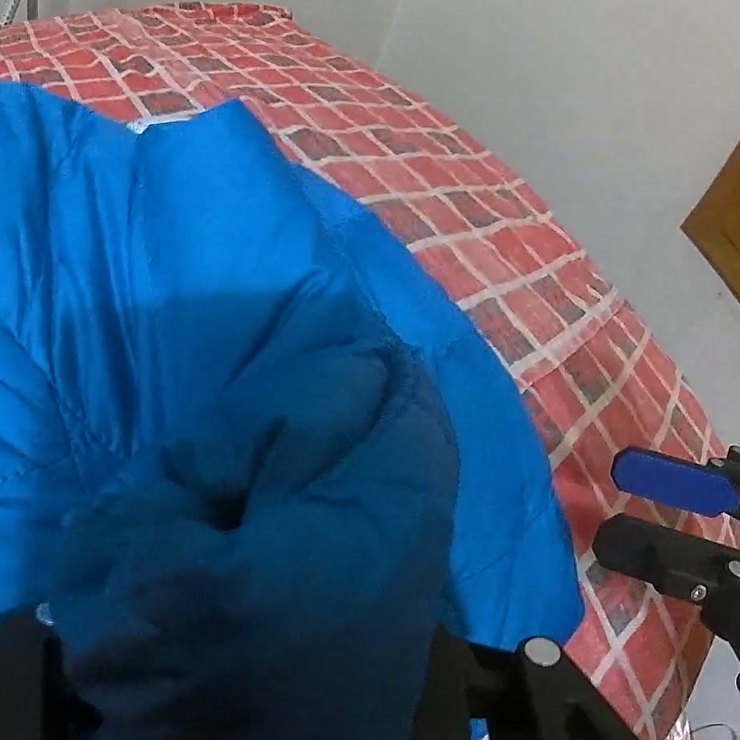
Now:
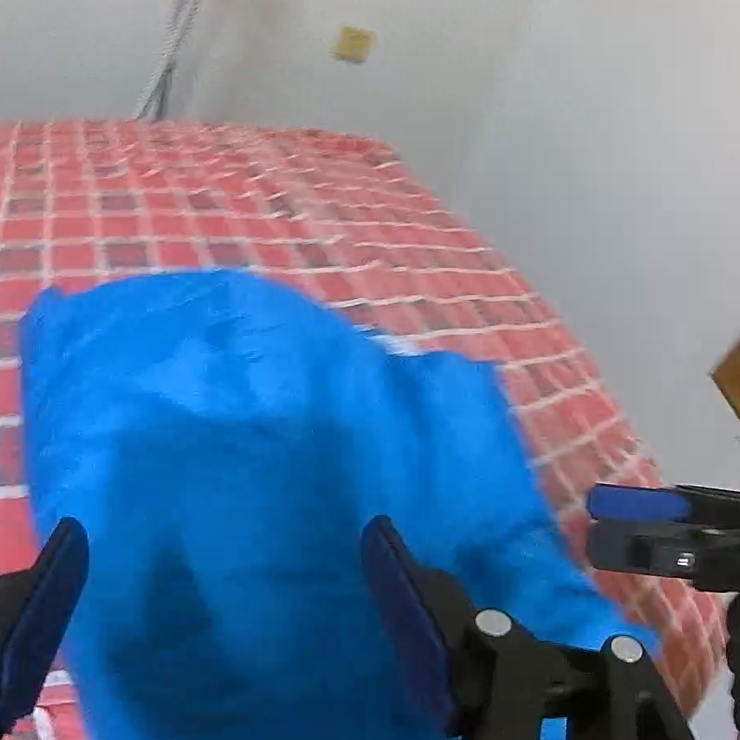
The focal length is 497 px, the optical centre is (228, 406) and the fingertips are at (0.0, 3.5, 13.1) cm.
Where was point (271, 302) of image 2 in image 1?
out of view
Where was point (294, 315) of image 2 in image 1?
[13, 107]
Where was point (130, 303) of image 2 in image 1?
out of view
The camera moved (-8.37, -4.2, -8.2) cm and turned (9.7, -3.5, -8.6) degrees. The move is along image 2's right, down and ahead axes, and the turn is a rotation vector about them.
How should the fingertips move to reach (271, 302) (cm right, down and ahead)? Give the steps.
Match in image 1: out of view, so can't triangulate
Depth ≈ 23.3 cm
Right of the camera = (x - centre x) * depth / focal length = (271 - 228) * 23.3 / 497 = 2.0 cm
Down from the camera = (y - centre y) * depth / focal length = (302 - 406) * 23.3 / 497 = -4.9 cm
From the fingertips = (right, down, depth) - fingertips = (2.0, -4.9, 23.3) - (0.0, 3.5, 13.1) = (2.0, -8.4, 10.2) cm
Between the fingers? no
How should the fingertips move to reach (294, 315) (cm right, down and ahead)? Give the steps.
Match in image 1: (13, 107)
Lens distortion: too large to triangulate
Depth ≈ 22.9 cm
Right of the camera = (x - centre x) * depth / focal length = (294 - 228) * 22.9 / 497 = 3.0 cm
Down from the camera = (y - centre y) * depth / focal length = (315 - 406) * 22.9 / 497 = -4.2 cm
From the fingertips = (right, down, depth) - fingertips = (3.0, -4.2, 22.9) - (0.0, 3.5, 13.1) = (3.0, -7.7, 9.8) cm
Between the fingers? no
